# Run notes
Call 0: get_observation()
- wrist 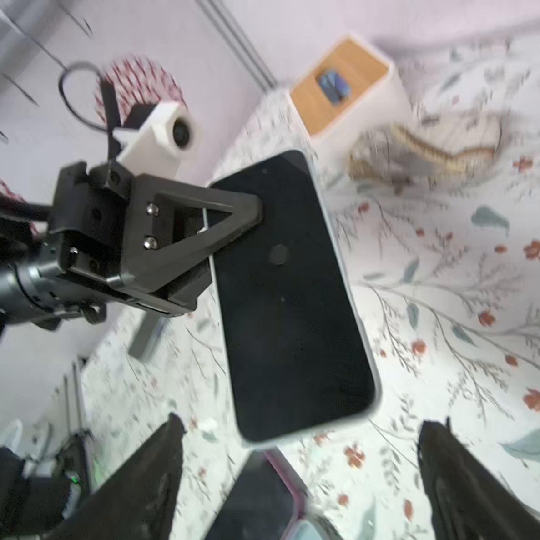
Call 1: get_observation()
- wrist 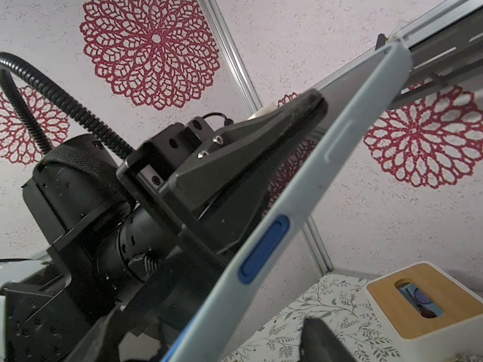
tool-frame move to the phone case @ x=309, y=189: 27 mm to the right, then 43 mm up, then 12 mm forward.
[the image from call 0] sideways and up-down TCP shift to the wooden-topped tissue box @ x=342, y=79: 49 mm to the right, then 115 mm up.
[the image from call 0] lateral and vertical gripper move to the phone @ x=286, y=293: 9 mm to the left, then 8 mm up.
